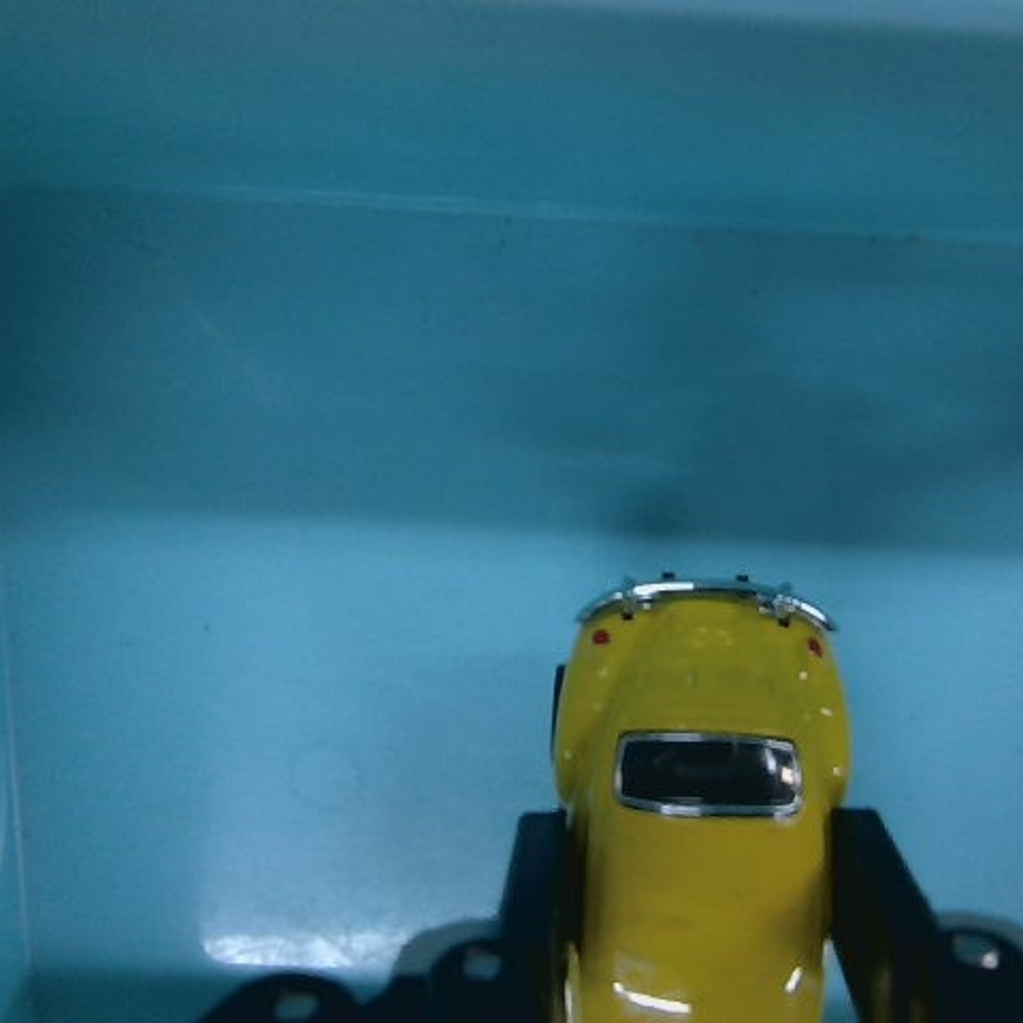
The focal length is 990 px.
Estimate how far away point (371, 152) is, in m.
0.143
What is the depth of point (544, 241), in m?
0.178
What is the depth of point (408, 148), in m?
0.139
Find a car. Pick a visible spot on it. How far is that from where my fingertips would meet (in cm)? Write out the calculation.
Where the fingertips would meet: pixel (699, 875), depth ≈ 16.0 cm
Car: pixel (706, 802), depth ≈ 13.7 cm
Forward = object depth − fingertip depth = 13.7 − 16.0 = -2.3 cm
Right of the fingertips ≈ -0.1 cm
Down from the fingertips ≈ -1.9 cm
Total distance = √(forward² + right² + down²) = √((-2.3)² + (-0.1)² + (-1.9)²) = 3.0 cm
